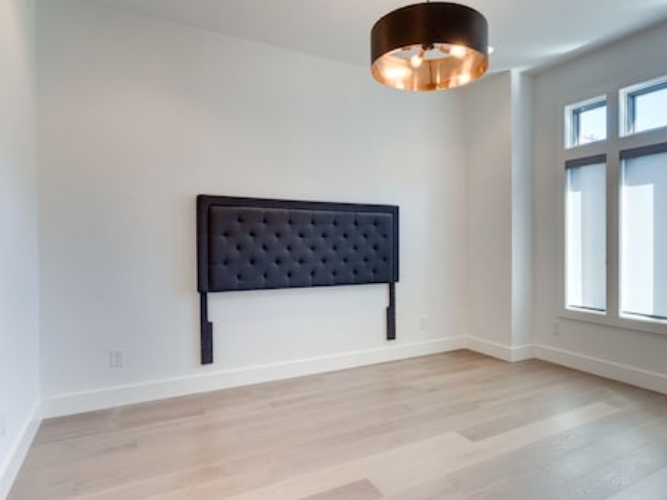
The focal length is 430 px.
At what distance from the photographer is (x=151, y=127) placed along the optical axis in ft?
10.9

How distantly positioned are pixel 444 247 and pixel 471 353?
116 cm

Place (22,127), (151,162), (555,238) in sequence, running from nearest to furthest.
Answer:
(22,127) → (151,162) → (555,238)

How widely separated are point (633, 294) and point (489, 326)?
1.38 metres

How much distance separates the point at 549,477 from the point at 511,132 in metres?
3.12

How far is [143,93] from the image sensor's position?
3.29m

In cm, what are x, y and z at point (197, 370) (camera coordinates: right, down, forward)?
(-105, 94, 346)

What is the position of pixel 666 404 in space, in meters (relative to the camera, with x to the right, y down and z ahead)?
(2.42, 1.13, 2.88)

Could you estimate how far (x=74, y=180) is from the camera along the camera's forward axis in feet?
10.2

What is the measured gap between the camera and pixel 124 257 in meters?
3.25

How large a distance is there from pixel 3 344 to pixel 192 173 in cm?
169

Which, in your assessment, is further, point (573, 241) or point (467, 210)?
point (467, 210)

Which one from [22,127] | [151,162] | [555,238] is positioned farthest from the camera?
[555,238]

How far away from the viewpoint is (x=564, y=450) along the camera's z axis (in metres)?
2.32

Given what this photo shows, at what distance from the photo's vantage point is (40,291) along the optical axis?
3054 millimetres

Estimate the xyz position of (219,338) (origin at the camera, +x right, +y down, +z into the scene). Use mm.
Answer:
(-896, 706, 3518)

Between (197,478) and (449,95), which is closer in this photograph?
(197,478)

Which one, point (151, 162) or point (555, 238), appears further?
point (555, 238)

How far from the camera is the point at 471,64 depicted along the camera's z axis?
208 cm

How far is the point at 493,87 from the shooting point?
166 inches

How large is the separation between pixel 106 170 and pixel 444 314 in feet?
11.0

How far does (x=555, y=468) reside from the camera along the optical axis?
2.15 m

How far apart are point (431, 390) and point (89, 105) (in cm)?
329
